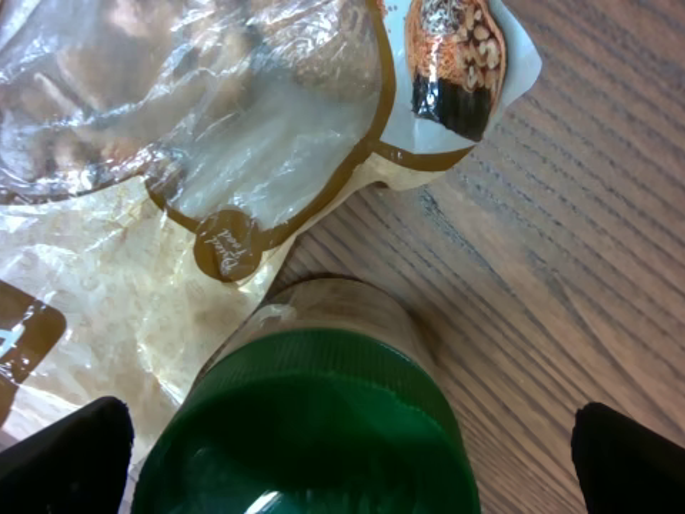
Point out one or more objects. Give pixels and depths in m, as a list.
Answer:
- green cap (308, 427): 0.082 m

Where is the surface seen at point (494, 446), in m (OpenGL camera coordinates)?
(0.057, -0.071, -0.171)

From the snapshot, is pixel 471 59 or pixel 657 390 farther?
pixel 657 390

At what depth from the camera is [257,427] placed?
0.082 metres

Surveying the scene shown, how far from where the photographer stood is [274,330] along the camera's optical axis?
4.09 inches

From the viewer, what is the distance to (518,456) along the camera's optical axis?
0.171 m

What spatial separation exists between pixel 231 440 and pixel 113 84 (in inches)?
4.23

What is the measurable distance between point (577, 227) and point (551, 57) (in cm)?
5.8

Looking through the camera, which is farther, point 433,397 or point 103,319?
point 103,319

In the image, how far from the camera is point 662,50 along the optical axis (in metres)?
0.149

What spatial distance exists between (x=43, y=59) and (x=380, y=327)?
12.1 cm

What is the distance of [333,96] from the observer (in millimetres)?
134

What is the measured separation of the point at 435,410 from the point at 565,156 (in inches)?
4.35

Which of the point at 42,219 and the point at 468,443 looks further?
the point at 468,443

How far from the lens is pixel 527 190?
0.516 ft

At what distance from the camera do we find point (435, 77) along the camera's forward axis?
13.9cm

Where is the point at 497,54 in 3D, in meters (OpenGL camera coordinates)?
(0.042, 0.054, -0.122)

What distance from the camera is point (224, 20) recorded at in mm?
125
